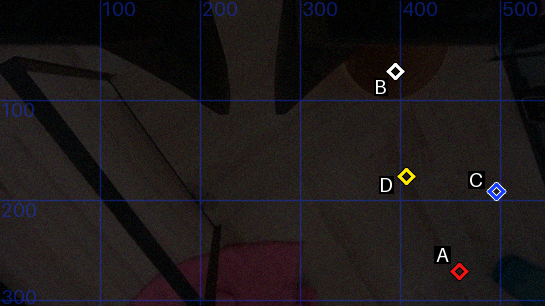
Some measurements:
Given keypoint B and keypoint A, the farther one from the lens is keypoint A.
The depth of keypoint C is 0.435 m.
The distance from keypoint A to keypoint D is 0.207 m.
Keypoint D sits 0.405 m from the camera.
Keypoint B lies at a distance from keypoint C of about 0.343 m.
